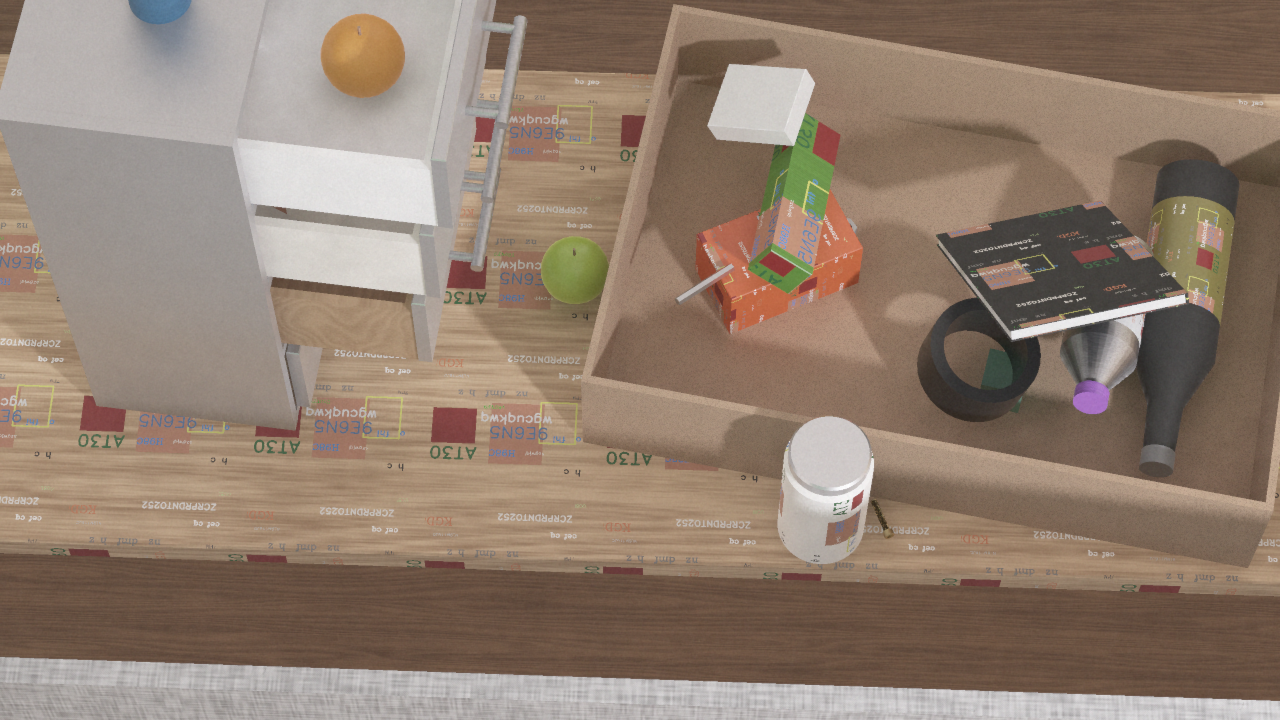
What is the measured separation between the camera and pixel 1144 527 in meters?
2.669

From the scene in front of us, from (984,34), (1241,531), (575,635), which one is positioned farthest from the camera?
(984,34)

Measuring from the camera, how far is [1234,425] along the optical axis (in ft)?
9.053

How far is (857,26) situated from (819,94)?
1.179m

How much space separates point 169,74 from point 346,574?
55.86 inches

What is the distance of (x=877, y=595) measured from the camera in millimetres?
3679

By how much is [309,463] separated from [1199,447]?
2.621ft

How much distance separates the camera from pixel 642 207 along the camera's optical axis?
282.0 centimetres

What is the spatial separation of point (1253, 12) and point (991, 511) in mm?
1570

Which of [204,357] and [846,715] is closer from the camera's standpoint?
[846,715]

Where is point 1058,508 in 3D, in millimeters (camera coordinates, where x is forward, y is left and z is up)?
(2672, -365, -130)

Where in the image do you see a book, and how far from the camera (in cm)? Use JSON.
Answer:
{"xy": [1060, 271], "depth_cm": 264.6}

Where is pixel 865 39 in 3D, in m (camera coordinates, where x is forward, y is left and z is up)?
(2.810, -0.207, 0.294)

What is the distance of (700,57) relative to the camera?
2.884 m

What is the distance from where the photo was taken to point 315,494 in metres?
2.729

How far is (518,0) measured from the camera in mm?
4074

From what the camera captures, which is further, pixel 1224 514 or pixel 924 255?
pixel 924 255

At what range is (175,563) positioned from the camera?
3697 mm
